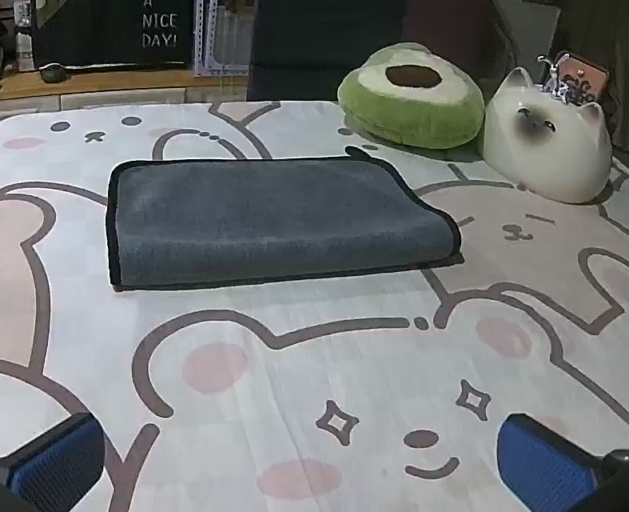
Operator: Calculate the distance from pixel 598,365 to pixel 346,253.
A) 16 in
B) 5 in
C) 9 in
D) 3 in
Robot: C
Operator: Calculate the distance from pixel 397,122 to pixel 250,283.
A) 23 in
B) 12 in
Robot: B
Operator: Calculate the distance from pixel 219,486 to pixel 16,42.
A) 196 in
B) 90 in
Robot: B
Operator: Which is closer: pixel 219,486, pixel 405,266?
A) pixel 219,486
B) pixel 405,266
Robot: A
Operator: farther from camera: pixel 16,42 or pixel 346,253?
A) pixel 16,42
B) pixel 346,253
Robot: A
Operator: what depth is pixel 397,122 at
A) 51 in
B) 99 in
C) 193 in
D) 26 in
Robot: D
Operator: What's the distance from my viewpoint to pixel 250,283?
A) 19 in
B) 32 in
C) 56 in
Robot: A
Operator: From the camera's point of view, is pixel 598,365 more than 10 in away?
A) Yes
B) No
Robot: A
